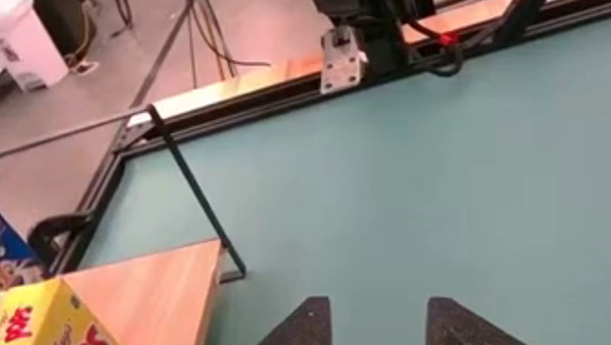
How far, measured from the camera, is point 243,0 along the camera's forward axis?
4.091m

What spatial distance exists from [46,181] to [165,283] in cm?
267.4

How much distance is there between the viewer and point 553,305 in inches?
15.49

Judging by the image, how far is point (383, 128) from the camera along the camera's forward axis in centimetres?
64.3

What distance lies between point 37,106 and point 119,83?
24.30 inches

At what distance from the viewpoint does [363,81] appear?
72.7 centimetres

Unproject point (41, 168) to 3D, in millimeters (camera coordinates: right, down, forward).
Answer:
(-1338, -14, 3046)

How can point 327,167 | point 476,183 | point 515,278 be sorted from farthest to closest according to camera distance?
1. point 327,167
2. point 476,183
3. point 515,278

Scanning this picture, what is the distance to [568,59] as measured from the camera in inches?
24.64

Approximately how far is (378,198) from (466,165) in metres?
0.087

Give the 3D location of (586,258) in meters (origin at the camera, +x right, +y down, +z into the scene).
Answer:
(0.203, 0.062, 0.415)

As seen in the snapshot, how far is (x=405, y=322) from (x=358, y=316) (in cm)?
3.9

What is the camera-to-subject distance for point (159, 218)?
25.89 inches

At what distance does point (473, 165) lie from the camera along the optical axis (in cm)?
54.3

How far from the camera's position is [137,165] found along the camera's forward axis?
2.548 feet

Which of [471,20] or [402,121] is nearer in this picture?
[402,121]

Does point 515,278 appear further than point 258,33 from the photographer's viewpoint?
No

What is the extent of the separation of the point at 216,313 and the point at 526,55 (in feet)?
1.438

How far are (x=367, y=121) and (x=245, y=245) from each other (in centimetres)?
20.7

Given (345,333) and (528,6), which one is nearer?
(345,333)

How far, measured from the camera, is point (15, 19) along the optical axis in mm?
3801

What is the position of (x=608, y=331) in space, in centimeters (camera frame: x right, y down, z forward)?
(19.4, 10.2, 36.4)

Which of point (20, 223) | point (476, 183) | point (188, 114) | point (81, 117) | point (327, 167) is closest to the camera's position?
point (476, 183)
